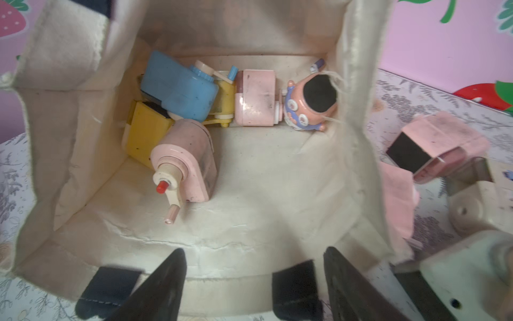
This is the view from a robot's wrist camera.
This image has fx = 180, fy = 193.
**Question:** Which side of the pink cartoon sharpener near column 437, row 143, left or right from the camera's view, can a gripper come in from sideways with no risk of bumping the yellow sharpener near column 150, row 122?
**Answer:** right

**Question:** If the photo were cut vertically halfway between the pink cartoon sharpener near column 437, row 143 and the yellow sharpener near column 150, row 122, would the yellow sharpener near column 150, row 122 be on the right or left piece?
**Answer:** left

